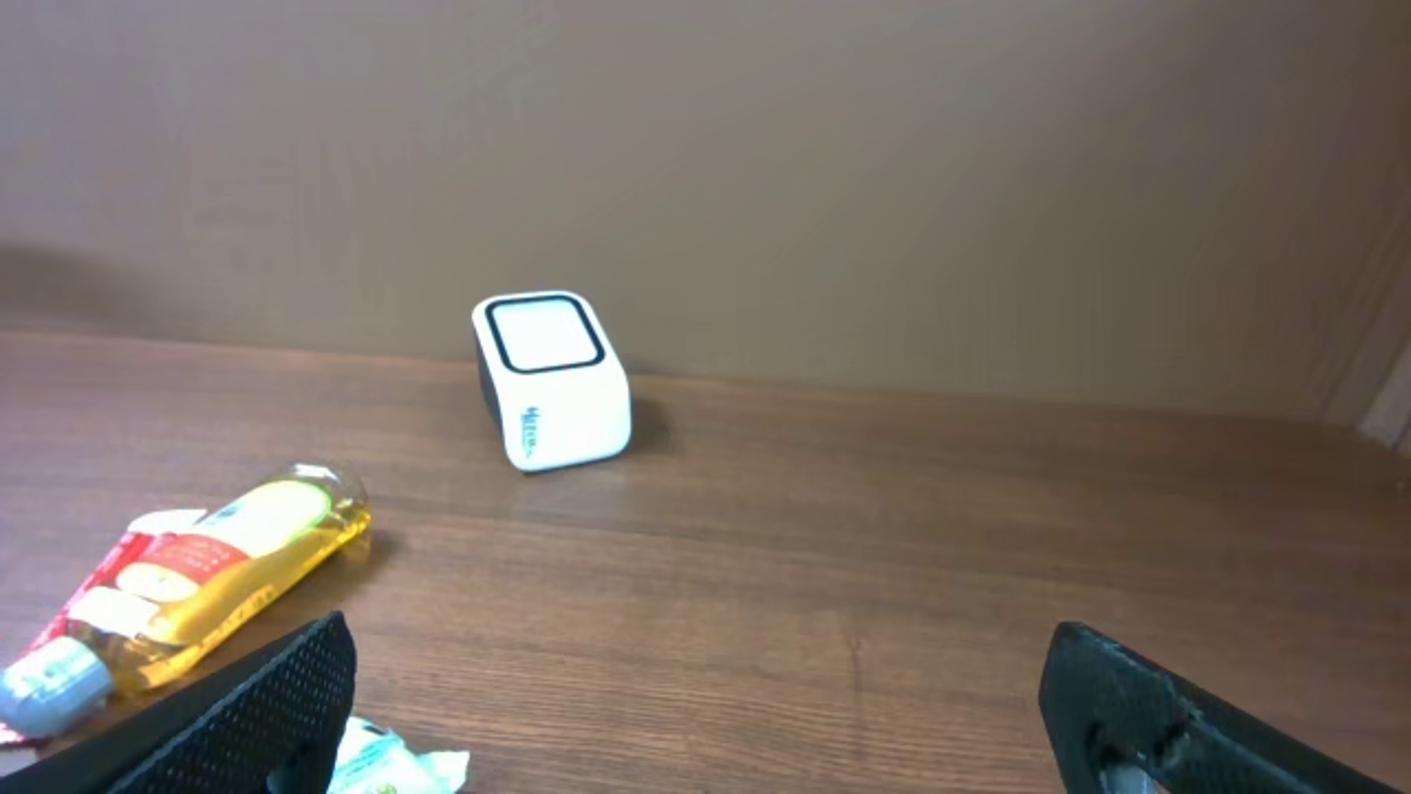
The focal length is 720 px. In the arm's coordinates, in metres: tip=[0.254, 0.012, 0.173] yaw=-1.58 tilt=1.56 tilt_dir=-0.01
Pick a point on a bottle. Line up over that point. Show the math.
Bottle: at (168, 603)
Where the gripper would land: below the image
Offset right in the image ≈ -0.217 m
Offset up in the image ≈ 0.160 m
Image right, in the arm's axes = (cos(yaw), sin(yaw)) = (cos(-1.58), sin(-1.58)) = (-0.009, -1.000)
Image up, in the arm's axes = (-sin(yaw), cos(yaw)) = (1.000, -0.009)
Move = offset right × image right + offset up × image up = -0.217 × (-0.009, -1.000) + 0.160 × (1.000, -0.009) = (0.162, 0.216) m
Goal = tip + move = (0.254, 0.012) + (0.162, 0.216) = (0.416, 0.228) m
Distance to move = √(0.162² + 0.216²) = 0.270 m
Lined up before moving (within 0.02 m)? 0.270 ≥ 0.02, so no
